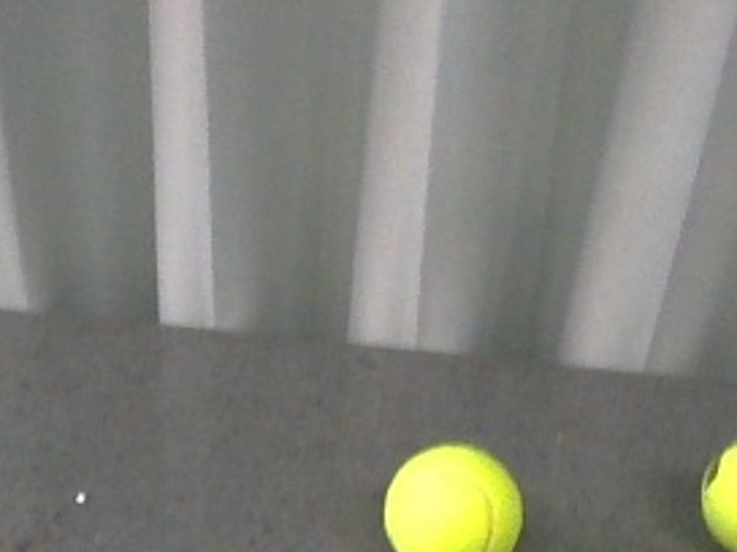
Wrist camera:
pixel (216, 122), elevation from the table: 15.0 cm
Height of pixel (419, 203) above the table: 10.9 cm
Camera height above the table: 34.8 cm
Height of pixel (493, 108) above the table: 17.0 cm
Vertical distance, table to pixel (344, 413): 0.0 cm
